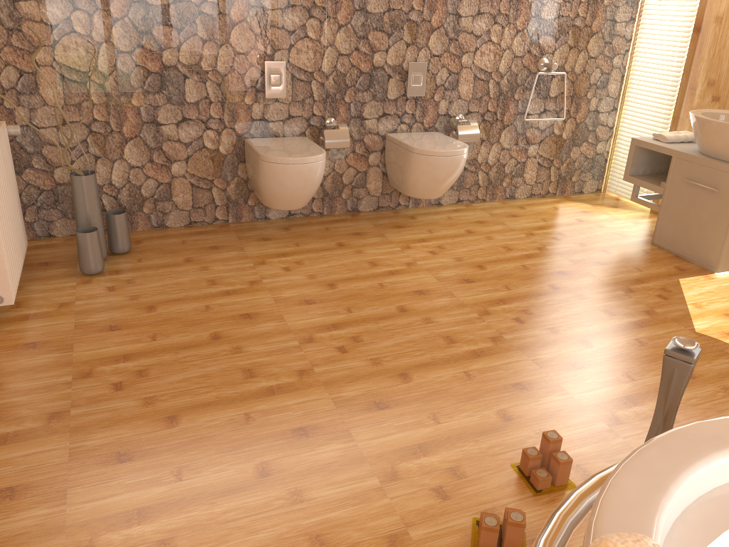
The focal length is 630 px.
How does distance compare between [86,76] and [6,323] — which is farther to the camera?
[86,76]

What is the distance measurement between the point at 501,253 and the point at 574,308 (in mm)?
701

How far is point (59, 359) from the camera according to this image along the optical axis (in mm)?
2351

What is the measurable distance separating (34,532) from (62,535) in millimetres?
74

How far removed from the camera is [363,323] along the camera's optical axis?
8.89 ft

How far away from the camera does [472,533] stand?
1.66 metres

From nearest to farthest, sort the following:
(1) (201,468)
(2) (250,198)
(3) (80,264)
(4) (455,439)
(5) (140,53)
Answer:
1. (1) (201,468)
2. (4) (455,439)
3. (3) (80,264)
4. (5) (140,53)
5. (2) (250,198)

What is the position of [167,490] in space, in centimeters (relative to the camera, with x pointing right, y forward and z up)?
(-55, 176, -61)

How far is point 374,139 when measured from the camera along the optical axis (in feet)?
12.8

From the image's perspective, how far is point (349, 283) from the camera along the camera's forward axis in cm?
308

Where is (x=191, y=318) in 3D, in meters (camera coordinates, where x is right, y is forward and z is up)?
(-0.74, 2.69, -0.19)

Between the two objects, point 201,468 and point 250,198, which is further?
point 250,198

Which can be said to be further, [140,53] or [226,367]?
[140,53]

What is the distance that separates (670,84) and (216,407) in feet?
11.9

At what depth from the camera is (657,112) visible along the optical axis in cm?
424

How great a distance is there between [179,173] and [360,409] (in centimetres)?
202

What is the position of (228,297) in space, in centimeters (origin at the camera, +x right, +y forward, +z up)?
(-62, 289, -11)

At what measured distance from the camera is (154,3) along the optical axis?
318 cm

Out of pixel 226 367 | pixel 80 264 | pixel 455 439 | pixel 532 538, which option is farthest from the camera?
pixel 80 264

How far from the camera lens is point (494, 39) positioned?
395 cm

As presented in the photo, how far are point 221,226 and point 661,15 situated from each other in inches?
124

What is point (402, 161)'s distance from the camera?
147 inches

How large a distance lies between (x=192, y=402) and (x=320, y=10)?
92.5 inches
